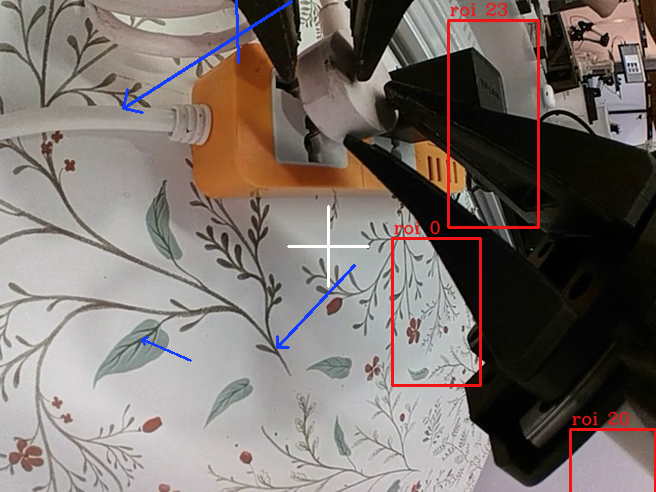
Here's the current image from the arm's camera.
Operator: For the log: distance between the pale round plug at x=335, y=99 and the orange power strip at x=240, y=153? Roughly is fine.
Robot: 0.03 m
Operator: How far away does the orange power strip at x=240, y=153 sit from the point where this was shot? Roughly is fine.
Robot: 0.10 m
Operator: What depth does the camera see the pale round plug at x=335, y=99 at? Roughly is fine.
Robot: 0.09 m
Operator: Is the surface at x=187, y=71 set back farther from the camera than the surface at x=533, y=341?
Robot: yes
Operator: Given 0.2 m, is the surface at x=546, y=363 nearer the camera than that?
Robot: yes
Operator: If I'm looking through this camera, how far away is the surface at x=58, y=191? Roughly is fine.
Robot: 0.08 m
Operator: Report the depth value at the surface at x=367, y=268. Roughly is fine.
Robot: 0.19 m
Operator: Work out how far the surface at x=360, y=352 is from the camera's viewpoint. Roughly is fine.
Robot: 0.19 m
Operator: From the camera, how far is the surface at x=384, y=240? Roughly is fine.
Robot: 0.20 m
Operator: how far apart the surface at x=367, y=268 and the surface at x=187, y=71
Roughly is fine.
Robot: 0.13 m
